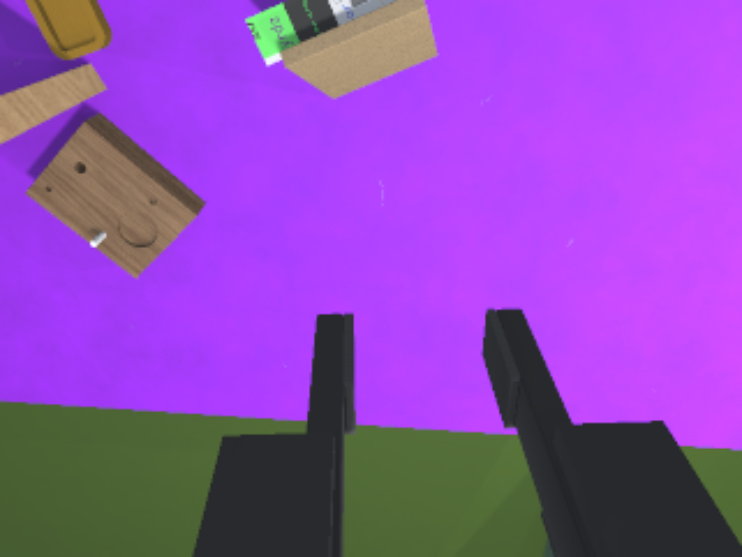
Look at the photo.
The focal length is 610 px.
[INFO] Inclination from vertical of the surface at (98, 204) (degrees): 90°
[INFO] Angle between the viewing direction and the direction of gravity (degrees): 29°
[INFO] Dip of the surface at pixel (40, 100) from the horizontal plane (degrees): 90°
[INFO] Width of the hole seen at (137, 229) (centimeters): 3.4 centimetres
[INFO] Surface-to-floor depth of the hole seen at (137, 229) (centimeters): 0.5 centimetres
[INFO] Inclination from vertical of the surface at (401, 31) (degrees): 22°
